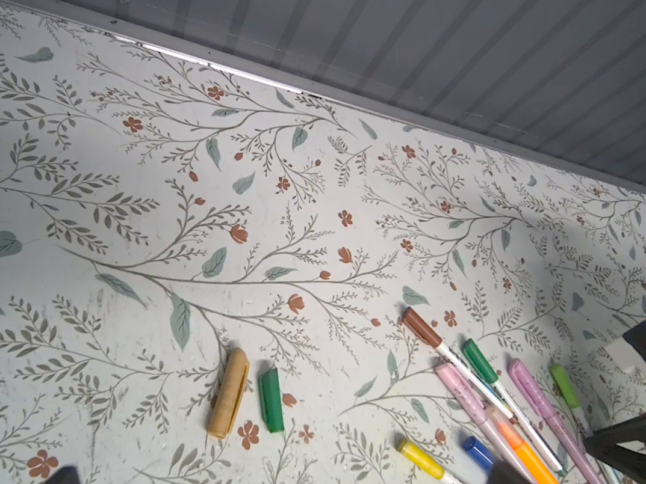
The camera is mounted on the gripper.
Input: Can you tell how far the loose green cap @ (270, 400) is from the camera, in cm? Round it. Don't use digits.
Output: twenty-nine centimetres
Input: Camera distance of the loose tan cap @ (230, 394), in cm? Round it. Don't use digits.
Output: twenty-eight centimetres
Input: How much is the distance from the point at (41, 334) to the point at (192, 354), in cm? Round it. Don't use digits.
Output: ten centimetres
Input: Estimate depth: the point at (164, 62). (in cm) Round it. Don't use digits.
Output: thirty-eight centimetres
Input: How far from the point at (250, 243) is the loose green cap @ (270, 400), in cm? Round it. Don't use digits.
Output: twelve centimetres
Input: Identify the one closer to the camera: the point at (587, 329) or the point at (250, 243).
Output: the point at (250, 243)
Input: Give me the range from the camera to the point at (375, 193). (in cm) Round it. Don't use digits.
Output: forty-five centimetres
